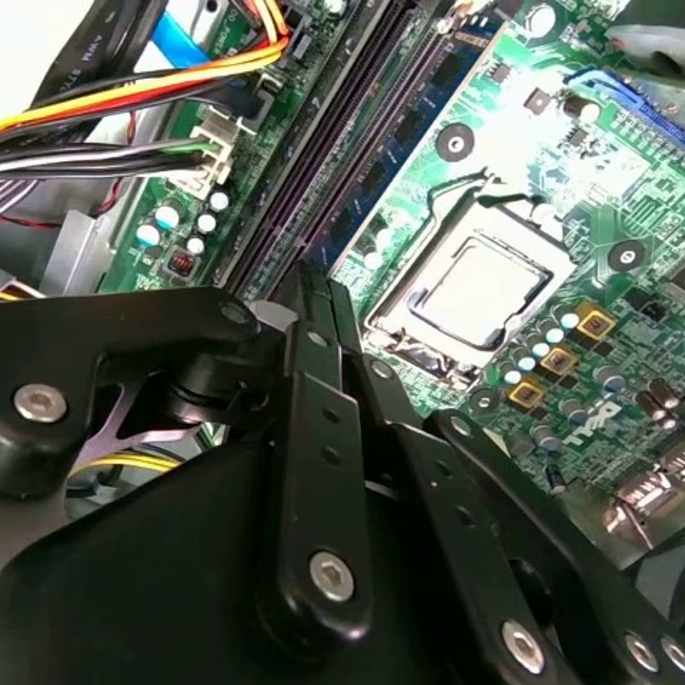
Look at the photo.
(1) what depth is the processor socket at
Answer in a sentence.
Solution: It's about 19.7 cm away.
(2) Compute the real length of the processor socket. Answer in a sentence.
Solution: I make the processor socket about 7.0 cm.
